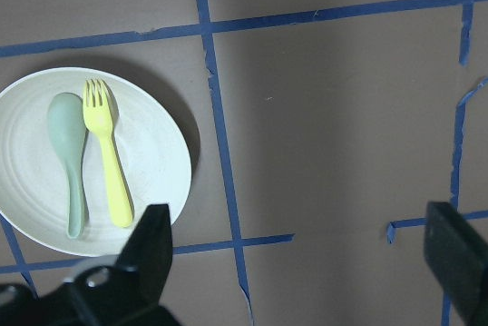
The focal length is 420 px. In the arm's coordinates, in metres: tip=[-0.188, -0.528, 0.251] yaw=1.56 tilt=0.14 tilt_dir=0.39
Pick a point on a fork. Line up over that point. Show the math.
Fork: pixel (97, 112)
Where the gripper would land: (269, 64)
Error right in the image: about -0.159 m
Error up in the image: about -0.036 m
Image right, in the arm's axes = (cos(yaw), sin(yaw)) = (cos(1.56), sin(1.56)) = (0.011, 1.000)
Image up, in the arm's axes = (-sin(yaw), cos(yaw)) = (-1.000, 0.011)
Move = error right * image right + error up * image up = -0.159 * (0.011, 1.000) + (-0.036) * (-1.000, 0.011) = (0.034, -0.159) m
Goal = tip + move = (-0.188, -0.528) + (0.034, -0.159) = (-0.154, -0.687) m
Distance to move = sqrt(0.034^2 + (-0.159)^2) = 0.163 m
Lined up before moving (within 0.02 m)? 0.163 >= 0.02, so no
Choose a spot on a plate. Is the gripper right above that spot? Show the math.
Plate: pixel (22, 175)
Where the gripper would land: (269, 64)
Error right in the image: about -0.250 m
Error up in the image: about -0.107 m
Image right, in the arm's axes = (cos(yaw), sin(yaw)) = (cos(1.56), sin(1.56)) = (0.011, 1.000)
Image up, in the arm's axes = (-sin(yaw), cos(yaw)) = (-1.000, 0.011)
Move = error right * image right + error up * image up = -0.250 * (0.011, 1.000) + (-0.107) * (-1.000, 0.011) = (0.104, -0.251) m
Goal = tip + move = (-0.188, -0.528) + (0.104, -0.251) = (-0.084, -0.779) m
Distance to move = sqrt(0.104^2 + (-0.251)^2) = 0.272 m
Lined up (within 0.02 m)? 0.272 >= 0.02, so no
